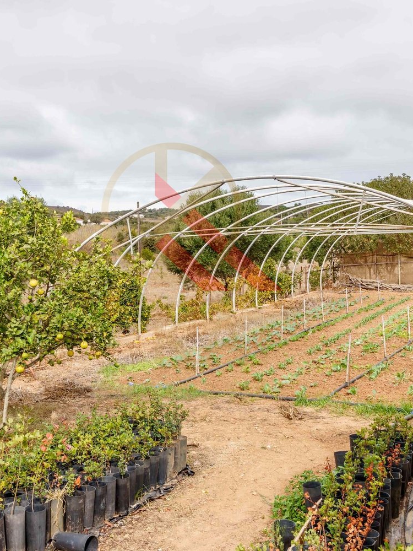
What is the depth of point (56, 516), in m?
4.293
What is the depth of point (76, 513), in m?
4.367
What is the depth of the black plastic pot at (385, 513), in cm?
421.5
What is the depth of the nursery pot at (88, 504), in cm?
445.7
